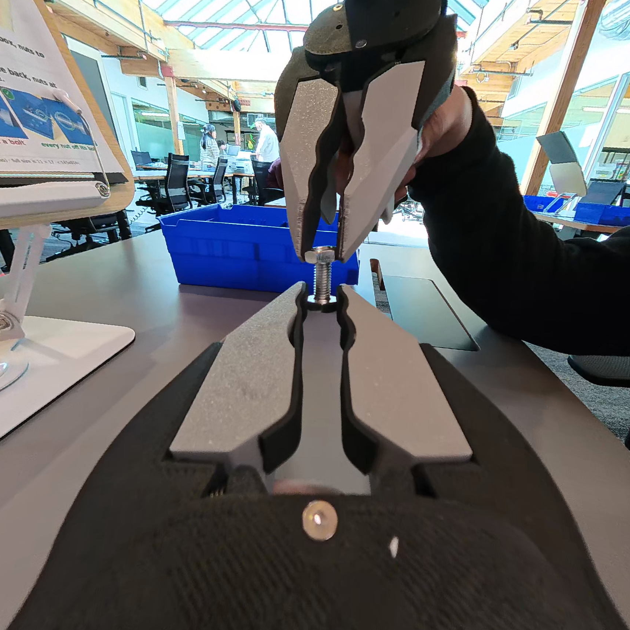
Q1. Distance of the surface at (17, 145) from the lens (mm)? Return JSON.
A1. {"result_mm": 220}

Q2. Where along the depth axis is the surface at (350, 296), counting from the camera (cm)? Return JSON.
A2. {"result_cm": 11.8}

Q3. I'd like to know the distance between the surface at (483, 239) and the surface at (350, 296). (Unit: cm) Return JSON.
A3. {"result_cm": 21.9}

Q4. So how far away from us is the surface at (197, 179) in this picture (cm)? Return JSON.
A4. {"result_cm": 441.8}

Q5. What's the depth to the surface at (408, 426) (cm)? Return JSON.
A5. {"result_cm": 6.9}

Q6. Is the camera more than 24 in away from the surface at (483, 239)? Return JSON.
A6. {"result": false}

